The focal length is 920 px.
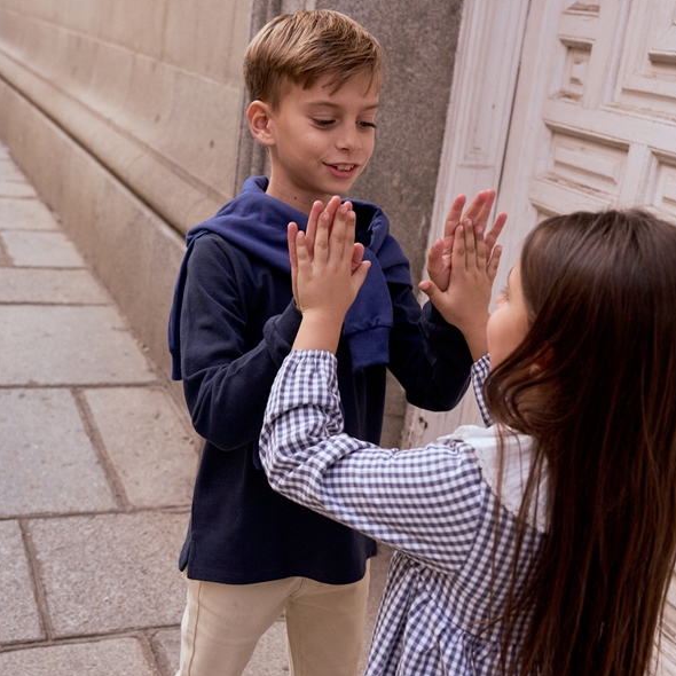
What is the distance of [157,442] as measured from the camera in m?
4.02

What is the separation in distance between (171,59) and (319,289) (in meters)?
3.83

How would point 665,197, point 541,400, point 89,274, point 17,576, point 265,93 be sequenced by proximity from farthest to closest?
point 89,274
point 17,576
point 665,197
point 265,93
point 541,400

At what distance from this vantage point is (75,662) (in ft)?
8.50

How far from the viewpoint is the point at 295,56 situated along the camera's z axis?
172 centimetres

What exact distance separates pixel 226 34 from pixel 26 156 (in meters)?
5.86

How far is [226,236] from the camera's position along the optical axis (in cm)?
171

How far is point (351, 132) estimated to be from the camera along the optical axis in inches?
68.9

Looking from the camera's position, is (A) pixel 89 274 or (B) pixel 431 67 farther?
(A) pixel 89 274

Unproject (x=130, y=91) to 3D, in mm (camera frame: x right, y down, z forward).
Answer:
(-1323, -1571, 5863)

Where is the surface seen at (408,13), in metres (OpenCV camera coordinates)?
(0.22, -1.02, 2.89)

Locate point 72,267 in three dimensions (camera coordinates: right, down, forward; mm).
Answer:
(-1829, -486, 6359)

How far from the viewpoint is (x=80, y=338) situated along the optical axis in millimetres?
5074

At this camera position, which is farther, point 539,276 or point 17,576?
point 17,576

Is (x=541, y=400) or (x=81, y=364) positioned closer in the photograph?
(x=541, y=400)

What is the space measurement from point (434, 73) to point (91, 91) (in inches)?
188

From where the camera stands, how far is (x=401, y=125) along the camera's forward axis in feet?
9.82

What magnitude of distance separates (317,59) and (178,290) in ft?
1.69

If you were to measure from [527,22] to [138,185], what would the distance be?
290 centimetres

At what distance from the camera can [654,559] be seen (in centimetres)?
131

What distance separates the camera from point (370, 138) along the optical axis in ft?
5.97

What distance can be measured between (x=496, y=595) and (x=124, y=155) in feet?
15.9

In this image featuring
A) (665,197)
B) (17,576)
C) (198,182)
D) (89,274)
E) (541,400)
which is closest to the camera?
(541,400)
